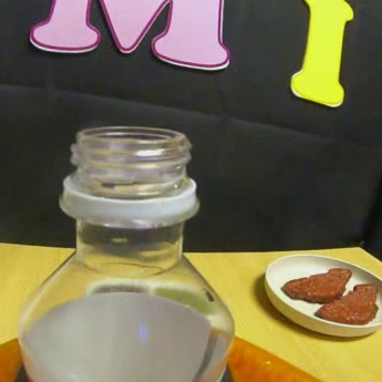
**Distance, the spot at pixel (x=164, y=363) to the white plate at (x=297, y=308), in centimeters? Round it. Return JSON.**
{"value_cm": 36}

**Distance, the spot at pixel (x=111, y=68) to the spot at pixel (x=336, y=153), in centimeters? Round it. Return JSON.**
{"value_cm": 54}

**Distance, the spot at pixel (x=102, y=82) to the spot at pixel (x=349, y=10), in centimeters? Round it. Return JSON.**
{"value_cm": 62}

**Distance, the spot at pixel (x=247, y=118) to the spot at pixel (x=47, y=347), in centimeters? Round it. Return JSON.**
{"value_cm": 65}

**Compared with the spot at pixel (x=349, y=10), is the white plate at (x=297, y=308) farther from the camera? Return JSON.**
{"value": false}

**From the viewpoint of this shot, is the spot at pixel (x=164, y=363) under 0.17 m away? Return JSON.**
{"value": true}

